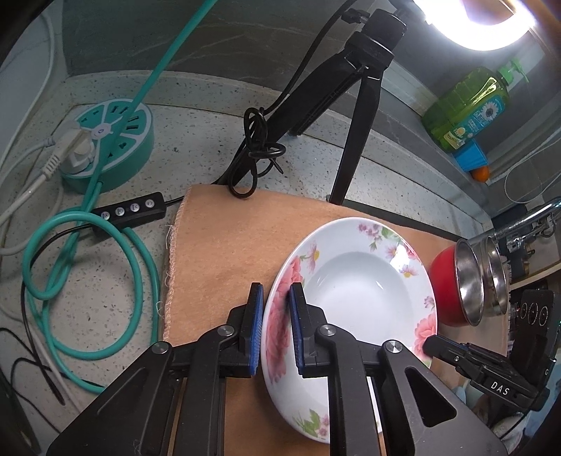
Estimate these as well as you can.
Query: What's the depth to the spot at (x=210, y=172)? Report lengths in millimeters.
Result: Depth: 202 mm.
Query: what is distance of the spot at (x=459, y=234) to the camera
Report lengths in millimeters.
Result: Looks like 386 mm.
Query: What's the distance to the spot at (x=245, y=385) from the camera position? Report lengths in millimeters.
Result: The spot at (x=245, y=385) sits about 114 mm away.
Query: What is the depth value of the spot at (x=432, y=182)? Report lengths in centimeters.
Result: Estimated at 35.2 cm.
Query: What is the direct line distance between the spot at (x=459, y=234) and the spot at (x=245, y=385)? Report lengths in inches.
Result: About 21.6 in.
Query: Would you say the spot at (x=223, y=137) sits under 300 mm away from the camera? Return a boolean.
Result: true
